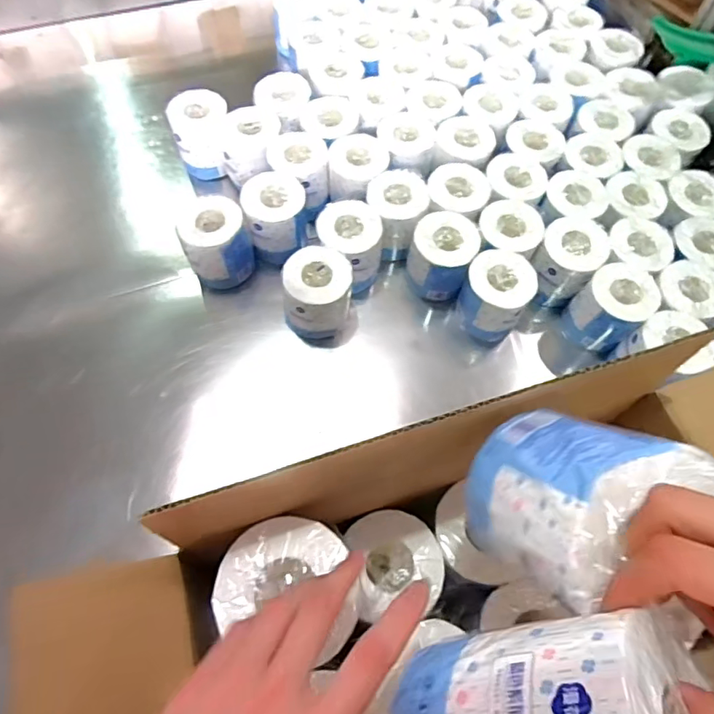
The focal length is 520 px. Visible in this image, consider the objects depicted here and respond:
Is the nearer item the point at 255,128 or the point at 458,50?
the point at 255,128

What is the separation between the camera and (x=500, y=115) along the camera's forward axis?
88.8 cm

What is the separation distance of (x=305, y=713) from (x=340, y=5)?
3.785 feet

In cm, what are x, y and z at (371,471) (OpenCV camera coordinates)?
(1.1, 8.8, 40.1)

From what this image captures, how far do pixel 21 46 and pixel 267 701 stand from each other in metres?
1.393

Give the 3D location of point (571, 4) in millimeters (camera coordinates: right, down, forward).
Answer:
(424, -697, 1029)

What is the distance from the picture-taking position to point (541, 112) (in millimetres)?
896

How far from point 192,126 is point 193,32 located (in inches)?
20.47

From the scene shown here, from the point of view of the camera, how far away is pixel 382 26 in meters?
0.986

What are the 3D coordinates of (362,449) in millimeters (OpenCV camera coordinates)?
(4, 71, 399)

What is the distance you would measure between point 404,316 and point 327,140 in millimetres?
319

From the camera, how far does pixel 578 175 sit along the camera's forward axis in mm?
836

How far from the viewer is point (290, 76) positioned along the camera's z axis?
0.904m

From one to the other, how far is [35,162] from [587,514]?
5.010ft

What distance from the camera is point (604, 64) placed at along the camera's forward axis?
95.3 centimetres

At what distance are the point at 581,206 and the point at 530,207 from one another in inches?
3.21

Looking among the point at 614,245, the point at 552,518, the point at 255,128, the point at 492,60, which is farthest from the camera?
the point at 492,60

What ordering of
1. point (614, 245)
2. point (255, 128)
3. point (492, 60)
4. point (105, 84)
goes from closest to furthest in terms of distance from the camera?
1. point (614, 245)
2. point (255, 128)
3. point (492, 60)
4. point (105, 84)

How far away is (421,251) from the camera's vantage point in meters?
0.762

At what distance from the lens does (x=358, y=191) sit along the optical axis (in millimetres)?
819

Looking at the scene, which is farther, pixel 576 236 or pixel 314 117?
pixel 314 117

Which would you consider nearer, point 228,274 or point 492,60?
point 228,274

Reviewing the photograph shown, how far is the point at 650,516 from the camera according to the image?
8.30 inches
